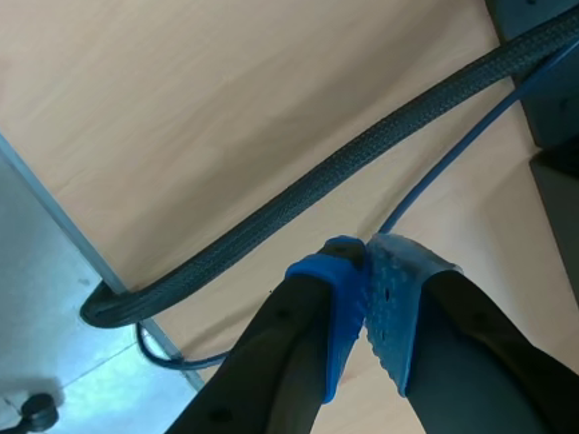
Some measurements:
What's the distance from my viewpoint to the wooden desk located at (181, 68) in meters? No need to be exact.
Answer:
0.25 m
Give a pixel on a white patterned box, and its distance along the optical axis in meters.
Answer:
I can't find the white patterned box in this picture.
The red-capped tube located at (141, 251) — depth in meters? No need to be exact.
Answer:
I don't see a red-capped tube.
